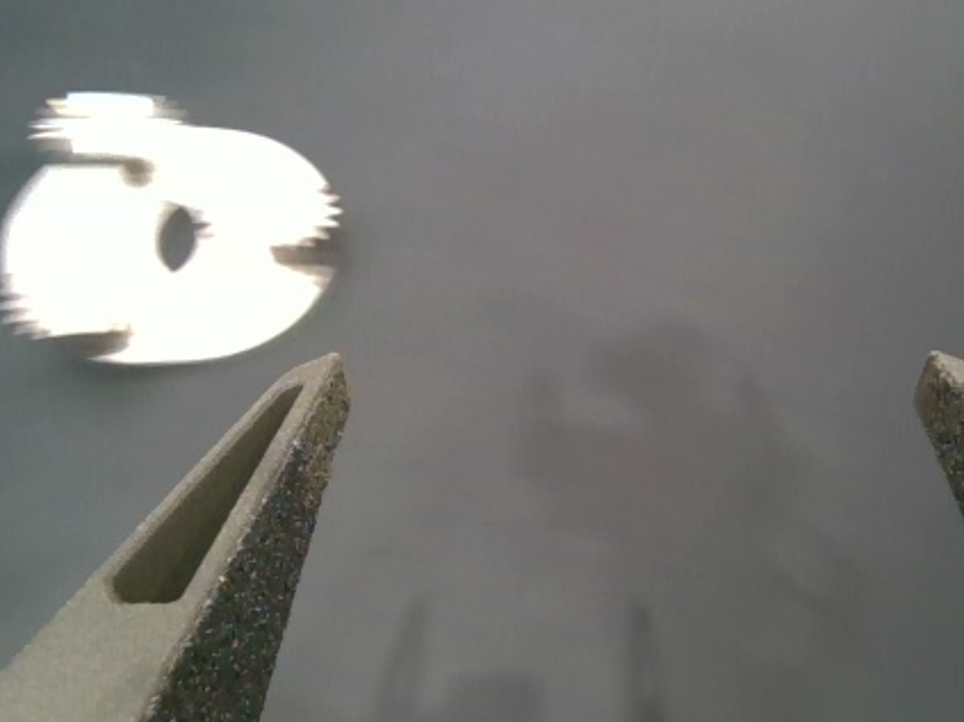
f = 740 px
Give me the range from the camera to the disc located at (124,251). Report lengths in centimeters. 38.2
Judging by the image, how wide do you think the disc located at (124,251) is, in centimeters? 16.5
